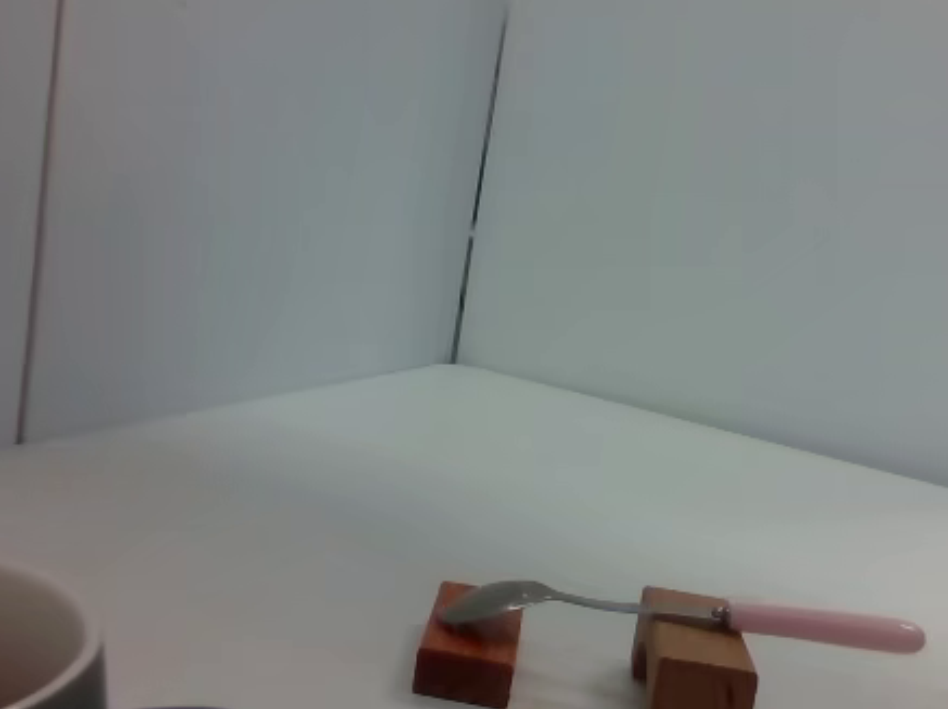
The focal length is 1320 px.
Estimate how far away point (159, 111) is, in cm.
64.3
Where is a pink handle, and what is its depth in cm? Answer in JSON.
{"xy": [803, 623], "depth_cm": 42.1}
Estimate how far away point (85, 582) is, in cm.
47.1
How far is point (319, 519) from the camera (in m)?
0.576
